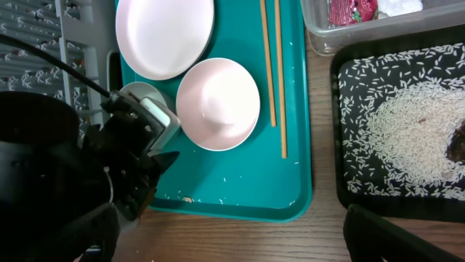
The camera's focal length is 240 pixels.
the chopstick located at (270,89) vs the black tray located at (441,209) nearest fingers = the chopstick
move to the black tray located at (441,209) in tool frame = 23 cm to the right, 12 cm down, 13 cm forward
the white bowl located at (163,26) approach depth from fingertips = 34 cm
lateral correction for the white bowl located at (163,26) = left
